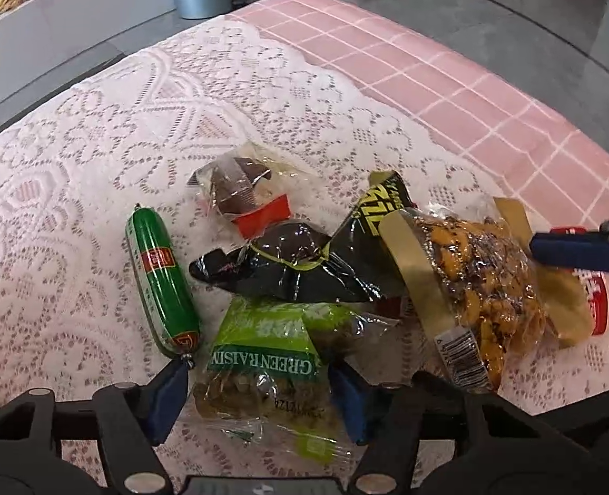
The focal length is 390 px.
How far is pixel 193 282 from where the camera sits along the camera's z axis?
0.181 meters

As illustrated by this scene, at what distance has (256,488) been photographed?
0.057 meters

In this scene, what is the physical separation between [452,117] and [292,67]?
129mm

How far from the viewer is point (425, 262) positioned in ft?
0.458

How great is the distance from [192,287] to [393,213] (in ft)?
0.319

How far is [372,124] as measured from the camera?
0.827 ft

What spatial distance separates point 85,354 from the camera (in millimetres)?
164

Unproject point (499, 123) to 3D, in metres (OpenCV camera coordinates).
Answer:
(0.147, -0.094, 0.259)

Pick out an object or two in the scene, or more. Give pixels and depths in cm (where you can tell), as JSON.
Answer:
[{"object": "green raisin packet", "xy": [266, 361], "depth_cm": 12.2}, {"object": "green sausage", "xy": [163, 282], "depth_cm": 16.4}, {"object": "lace-covered tabletop", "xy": [60, 177]}, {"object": "black foil bag", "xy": [292, 267], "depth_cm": 14.0}]

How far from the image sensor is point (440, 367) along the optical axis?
16.2cm

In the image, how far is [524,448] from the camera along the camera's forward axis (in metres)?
0.062

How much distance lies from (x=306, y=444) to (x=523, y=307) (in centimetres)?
10.0

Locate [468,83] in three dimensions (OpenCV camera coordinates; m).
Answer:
(0.138, -0.137, 0.288)

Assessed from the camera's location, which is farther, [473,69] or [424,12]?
[424,12]

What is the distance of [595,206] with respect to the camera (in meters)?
0.218

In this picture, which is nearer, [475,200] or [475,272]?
[475,272]

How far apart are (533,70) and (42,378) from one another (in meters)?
1.494

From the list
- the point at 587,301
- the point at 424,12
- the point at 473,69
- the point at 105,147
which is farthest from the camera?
the point at 424,12
